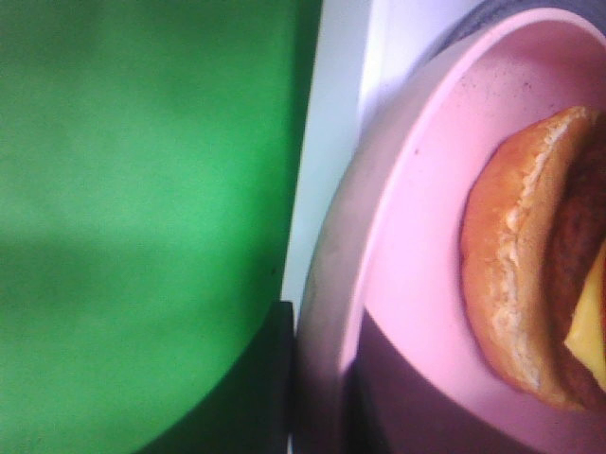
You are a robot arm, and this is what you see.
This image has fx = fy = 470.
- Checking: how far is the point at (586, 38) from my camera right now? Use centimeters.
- 13.3 centimeters
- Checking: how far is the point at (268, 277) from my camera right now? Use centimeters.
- 18.8 centimeters
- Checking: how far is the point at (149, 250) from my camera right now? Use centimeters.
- 15.6 centimeters
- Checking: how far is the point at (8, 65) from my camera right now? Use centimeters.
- 12.9 centimeters
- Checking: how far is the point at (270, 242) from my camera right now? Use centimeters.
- 18.6 centimeters
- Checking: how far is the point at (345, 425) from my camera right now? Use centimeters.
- 8.5 centimeters
